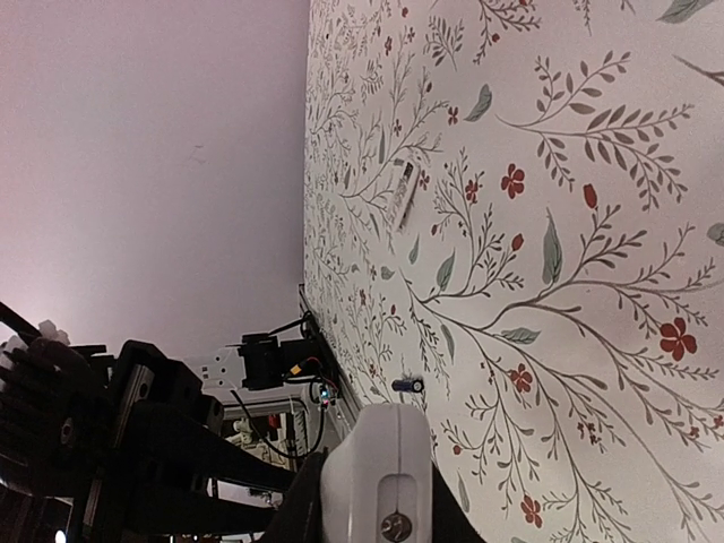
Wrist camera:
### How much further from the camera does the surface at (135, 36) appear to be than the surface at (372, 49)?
8.8 in

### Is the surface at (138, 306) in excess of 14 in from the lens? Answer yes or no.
yes

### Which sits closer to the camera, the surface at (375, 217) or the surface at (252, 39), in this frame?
the surface at (375, 217)

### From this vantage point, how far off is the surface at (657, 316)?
4.1 in

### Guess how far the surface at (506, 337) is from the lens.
7.3 in

